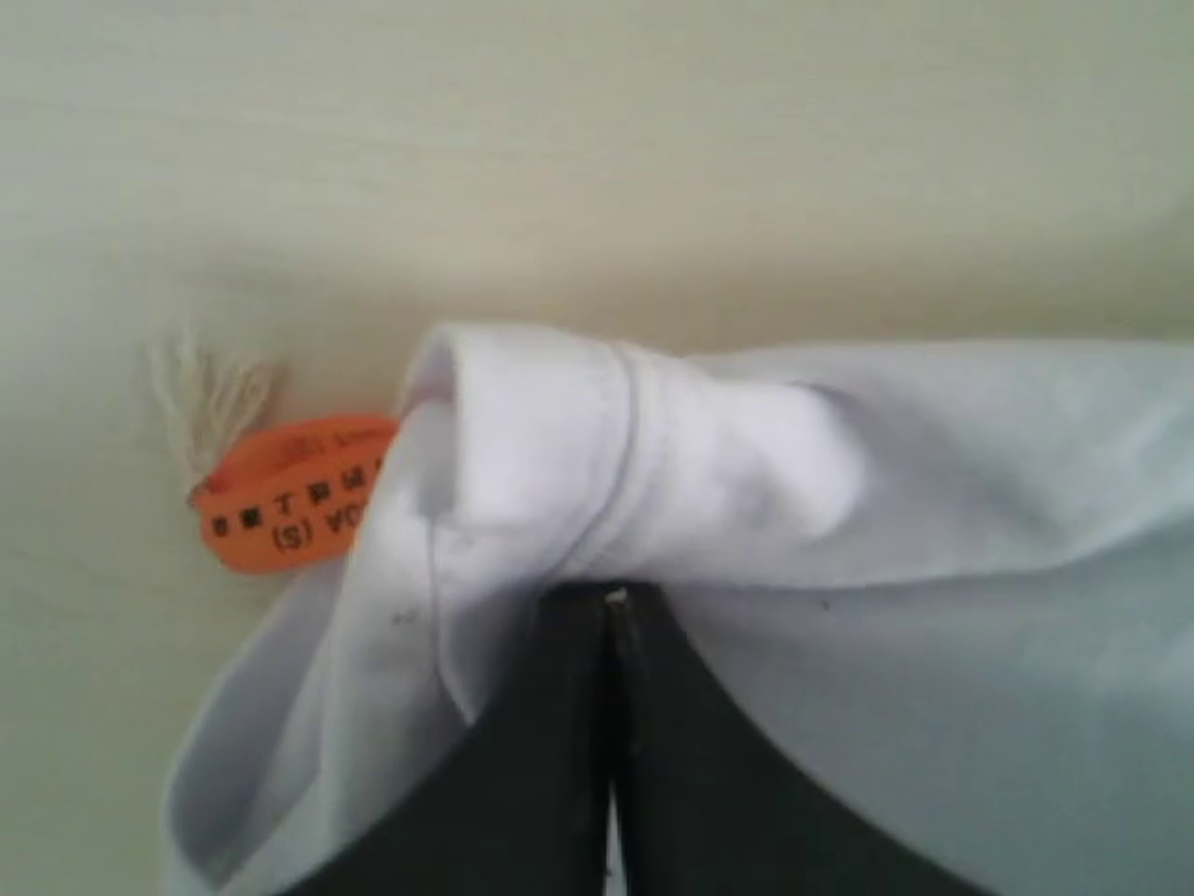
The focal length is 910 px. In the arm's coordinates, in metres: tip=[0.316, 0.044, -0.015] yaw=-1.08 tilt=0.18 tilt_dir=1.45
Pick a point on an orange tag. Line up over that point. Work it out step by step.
Orange tag: at (299, 495)
Where the gripper would land: (612, 627)
Error right in the image ≈ -0.037 m
Error up in the image ≈ 0.021 m
Image right, in the arm's axes = (cos(yaw), sin(yaw)) = (cos(-1.08), sin(-1.08)) = (0.471, -0.882)
Image up, in the arm's axes = (-sin(yaw), cos(yaw)) = (0.882, 0.471)
Move = error right · image right + error up · image up = -0.037 · (0.471, -0.882) + 0.021 · (0.882, 0.471) = (0.001, 0.043) m
New position = tip + move = (0.316, 0.044) + (0.001, 0.043) = (0.317, 0.087) m
Length of the move = √(0.001² + 0.043²) = 0.043 m
Lined up before the move (within 0.02 m)? 0.043 ≥ 0.02, so no
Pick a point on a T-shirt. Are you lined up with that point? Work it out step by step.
T-shirt: at (709, 467)
Where the gripper would land: (612, 627)
Error right in the image ≈ 0.012 m
Error up in the image ≈ 0.027 m
Image right, in the arm's axes = (cos(yaw), sin(yaw)) = (cos(-1.08), sin(-1.08)) = (0.471, -0.882)
Image up, in the arm's axes = (-sin(yaw), cos(yaw)) = (0.882, 0.471)
Move = error right · image right + error up · image up = 0.012 · (0.471, -0.882) + 0.027 · (0.882, 0.471) = (0.029, 0.002) m
New position = tip + move = (0.316, 0.044) + (0.029, 0.002) = (0.345, 0.046) m
Length of the move = √(0.029² + 0.002²) = 0.029 m
Lined up (within 0.02 m)? 0.029 ≥ 0.02, so no
